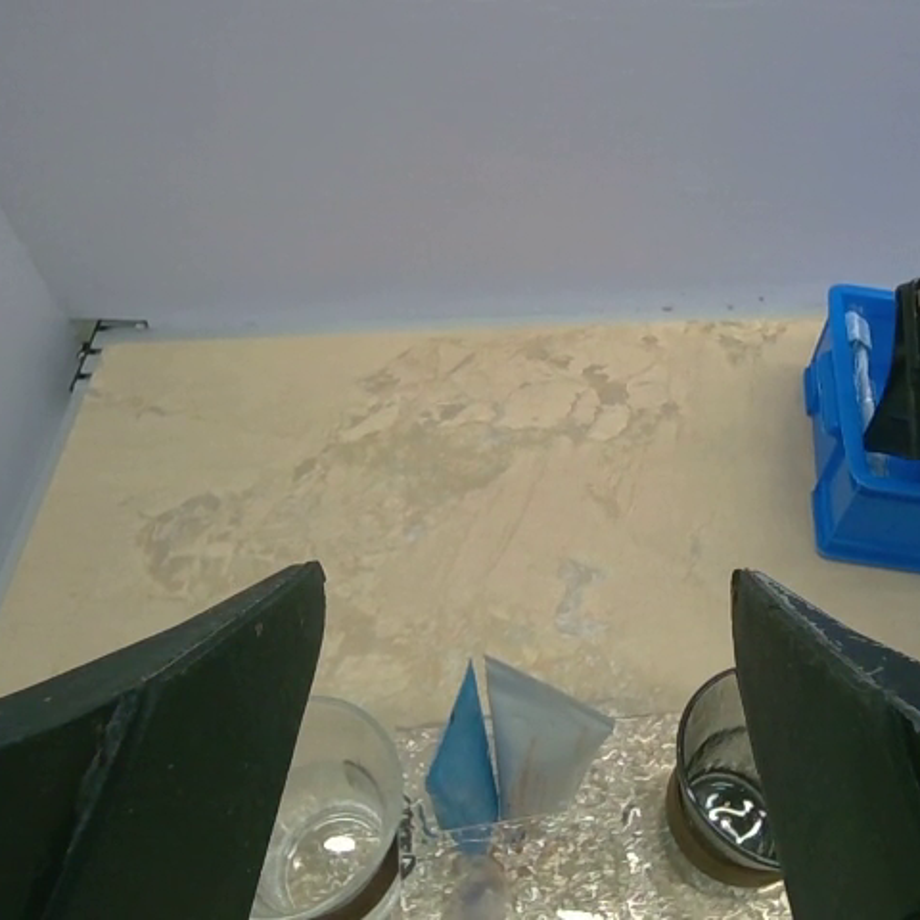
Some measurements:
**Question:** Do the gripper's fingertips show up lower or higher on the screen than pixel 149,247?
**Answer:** Lower

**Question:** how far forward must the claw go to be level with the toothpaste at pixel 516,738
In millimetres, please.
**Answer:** 29 millimetres

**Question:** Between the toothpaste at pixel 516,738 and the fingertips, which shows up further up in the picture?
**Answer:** The fingertips

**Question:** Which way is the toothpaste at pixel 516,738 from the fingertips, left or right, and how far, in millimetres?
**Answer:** 10 millimetres to the left

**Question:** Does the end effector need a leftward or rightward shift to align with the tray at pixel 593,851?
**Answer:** Right

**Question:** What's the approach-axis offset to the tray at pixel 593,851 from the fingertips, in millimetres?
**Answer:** 25 millimetres

